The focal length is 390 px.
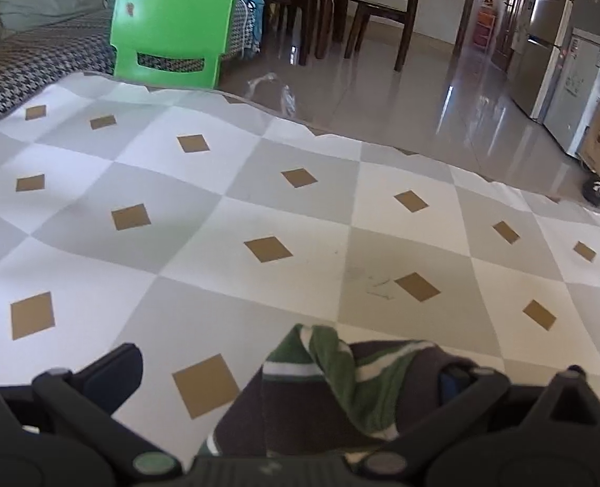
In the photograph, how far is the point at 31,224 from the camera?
0.37 meters

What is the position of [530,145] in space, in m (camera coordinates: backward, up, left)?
(-1.860, 0.548, -1.285)

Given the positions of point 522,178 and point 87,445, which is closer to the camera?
point 87,445

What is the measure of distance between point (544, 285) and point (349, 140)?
1.377 feet

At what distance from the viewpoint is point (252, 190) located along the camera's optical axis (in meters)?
0.53

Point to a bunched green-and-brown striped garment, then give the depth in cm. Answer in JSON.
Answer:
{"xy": [335, 394], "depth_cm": 12.3}

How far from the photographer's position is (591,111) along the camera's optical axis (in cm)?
157.8

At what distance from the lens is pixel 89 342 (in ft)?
0.91

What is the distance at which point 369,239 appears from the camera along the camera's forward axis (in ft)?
1.58

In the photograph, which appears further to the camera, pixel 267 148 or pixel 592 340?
pixel 267 148

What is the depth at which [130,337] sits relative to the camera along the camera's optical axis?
0.956 ft

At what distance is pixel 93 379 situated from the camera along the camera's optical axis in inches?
3.80

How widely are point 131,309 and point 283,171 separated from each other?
336 mm

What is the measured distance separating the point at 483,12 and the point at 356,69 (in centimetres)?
288.7

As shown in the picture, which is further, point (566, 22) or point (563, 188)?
point (566, 22)

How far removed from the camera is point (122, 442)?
0.06 m

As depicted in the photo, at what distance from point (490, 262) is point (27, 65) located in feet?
2.93

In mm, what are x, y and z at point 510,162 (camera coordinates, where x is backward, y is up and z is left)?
(-1593, 374, -974)

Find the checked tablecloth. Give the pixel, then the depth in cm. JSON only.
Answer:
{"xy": [167, 231], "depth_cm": 42.8}
